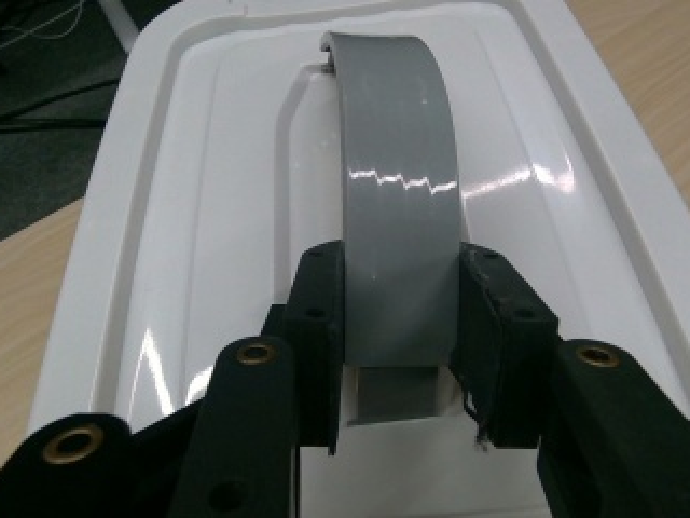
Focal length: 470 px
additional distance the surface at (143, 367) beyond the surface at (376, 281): 9.5 cm
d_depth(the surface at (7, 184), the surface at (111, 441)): 119.5 cm
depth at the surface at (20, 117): 138.1 cm
